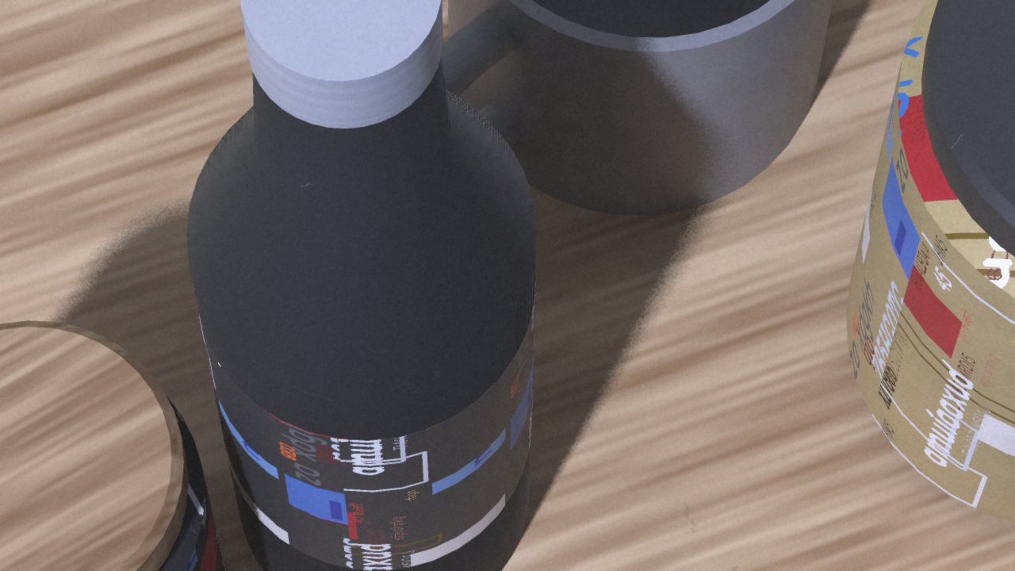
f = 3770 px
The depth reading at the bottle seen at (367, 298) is 0.62 m.
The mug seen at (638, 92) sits 0.74 m from the camera.
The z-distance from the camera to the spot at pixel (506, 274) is 0.64 m.
